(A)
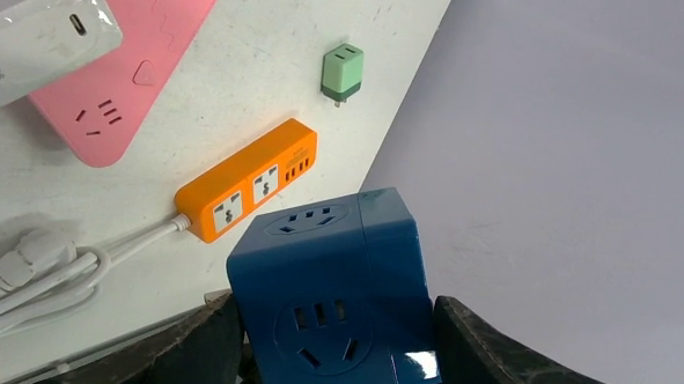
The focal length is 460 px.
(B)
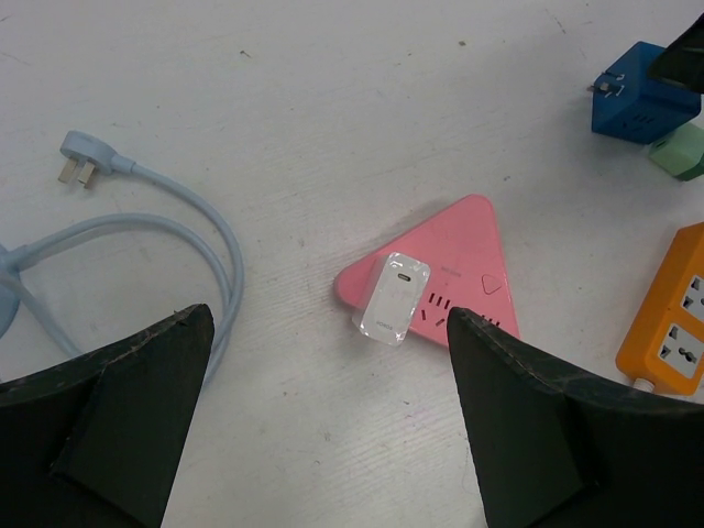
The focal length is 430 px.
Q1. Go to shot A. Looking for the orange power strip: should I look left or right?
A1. left

